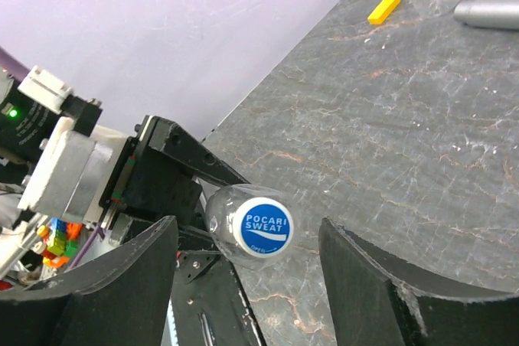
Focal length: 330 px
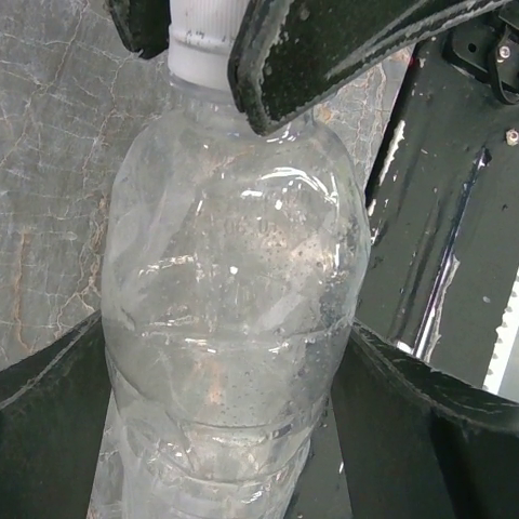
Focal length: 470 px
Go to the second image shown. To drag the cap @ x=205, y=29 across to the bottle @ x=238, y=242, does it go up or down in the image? Down
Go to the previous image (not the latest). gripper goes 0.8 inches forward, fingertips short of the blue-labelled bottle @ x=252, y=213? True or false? False
